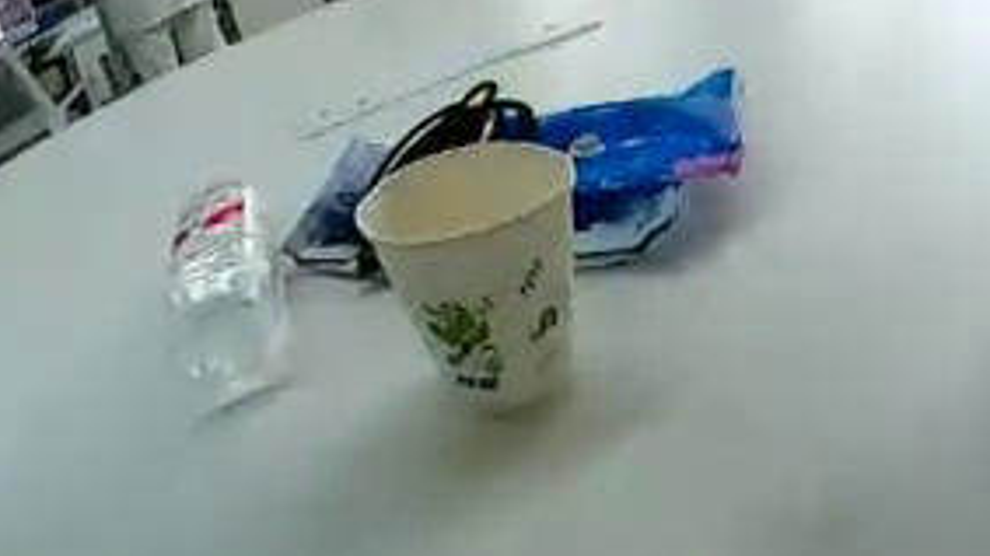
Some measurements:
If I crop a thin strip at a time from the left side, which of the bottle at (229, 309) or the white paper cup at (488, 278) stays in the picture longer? the white paper cup
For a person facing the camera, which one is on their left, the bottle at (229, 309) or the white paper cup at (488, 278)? the white paper cup
